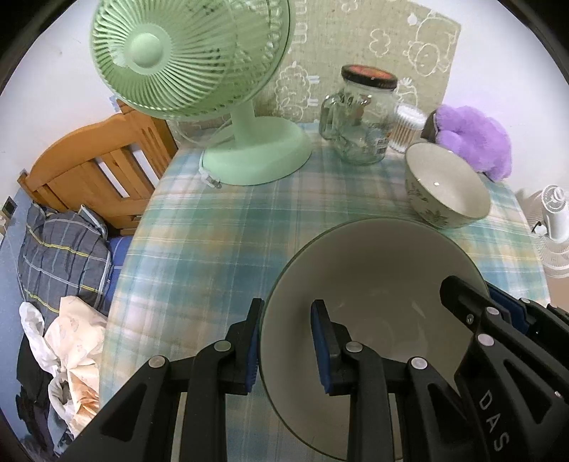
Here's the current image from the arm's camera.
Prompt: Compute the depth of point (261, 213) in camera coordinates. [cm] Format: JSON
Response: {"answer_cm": 25.8}

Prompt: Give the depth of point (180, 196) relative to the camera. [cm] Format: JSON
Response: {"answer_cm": 28.2}

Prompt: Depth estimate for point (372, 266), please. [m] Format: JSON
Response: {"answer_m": 0.121}

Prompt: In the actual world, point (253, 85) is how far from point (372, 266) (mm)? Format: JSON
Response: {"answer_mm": 177}

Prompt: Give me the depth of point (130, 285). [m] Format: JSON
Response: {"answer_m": 0.217}

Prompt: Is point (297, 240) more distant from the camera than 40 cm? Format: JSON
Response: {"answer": false}

